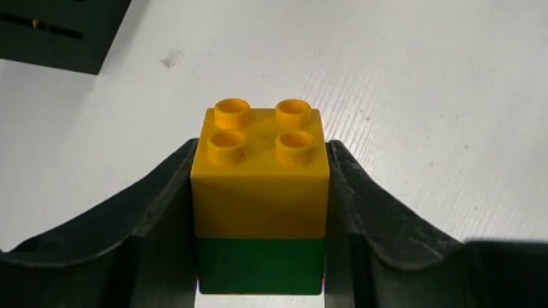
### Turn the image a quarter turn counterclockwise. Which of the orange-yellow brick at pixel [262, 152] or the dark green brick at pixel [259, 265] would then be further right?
the dark green brick

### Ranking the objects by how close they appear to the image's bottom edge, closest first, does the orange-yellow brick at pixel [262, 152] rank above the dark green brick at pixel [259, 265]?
no

